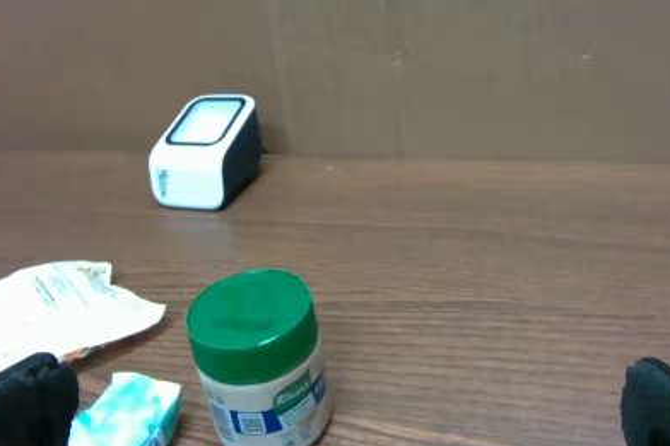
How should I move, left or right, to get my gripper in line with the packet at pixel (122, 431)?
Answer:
left
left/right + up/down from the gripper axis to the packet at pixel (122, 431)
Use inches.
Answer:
left by 5.0; down by 6.7
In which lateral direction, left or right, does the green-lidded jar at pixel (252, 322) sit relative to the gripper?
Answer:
left
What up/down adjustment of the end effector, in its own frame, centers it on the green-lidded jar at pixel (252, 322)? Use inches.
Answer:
down by 4.2
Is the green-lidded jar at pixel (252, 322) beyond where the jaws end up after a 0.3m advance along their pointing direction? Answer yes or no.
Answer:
No
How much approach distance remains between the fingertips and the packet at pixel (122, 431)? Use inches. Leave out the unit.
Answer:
5.4
